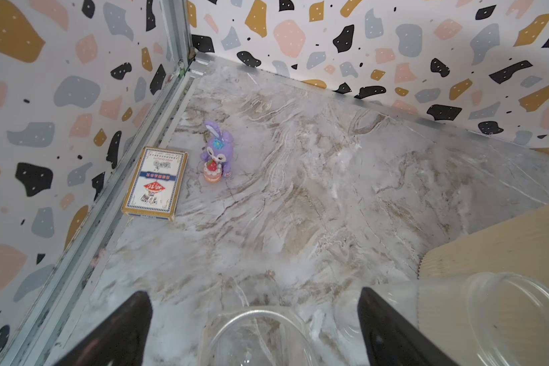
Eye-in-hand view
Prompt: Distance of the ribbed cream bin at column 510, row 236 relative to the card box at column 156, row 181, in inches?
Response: 14.4 in.

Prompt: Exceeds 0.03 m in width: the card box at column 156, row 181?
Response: Yes.

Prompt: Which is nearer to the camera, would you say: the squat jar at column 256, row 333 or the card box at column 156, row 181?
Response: The squat jar.

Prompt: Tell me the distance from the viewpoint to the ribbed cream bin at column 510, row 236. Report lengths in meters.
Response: 0.200 m.

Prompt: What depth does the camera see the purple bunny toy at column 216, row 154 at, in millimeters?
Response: 291 mm.

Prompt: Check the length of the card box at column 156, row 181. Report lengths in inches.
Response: 3.5 in.

